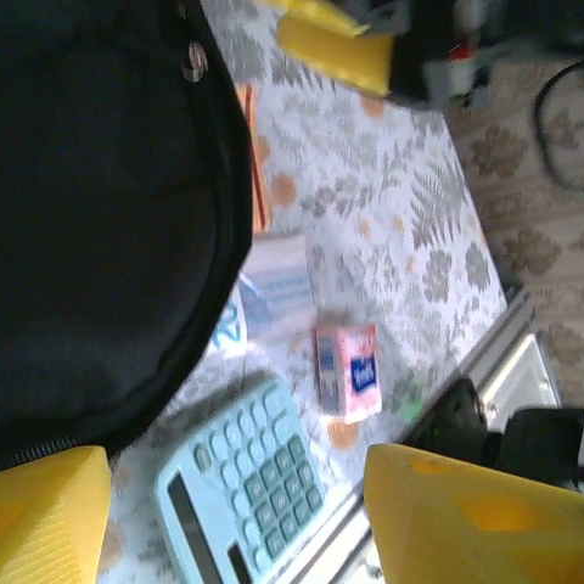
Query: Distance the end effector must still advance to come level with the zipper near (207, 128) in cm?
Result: 16.9 cm
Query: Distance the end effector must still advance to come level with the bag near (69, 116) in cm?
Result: 15.0 cm
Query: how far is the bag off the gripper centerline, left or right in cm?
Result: Left: 7.3 cm
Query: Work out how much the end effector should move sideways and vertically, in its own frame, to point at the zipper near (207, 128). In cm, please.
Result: Left: 1.4 cm and up: 4.4 cm
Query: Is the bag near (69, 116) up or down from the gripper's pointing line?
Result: Up
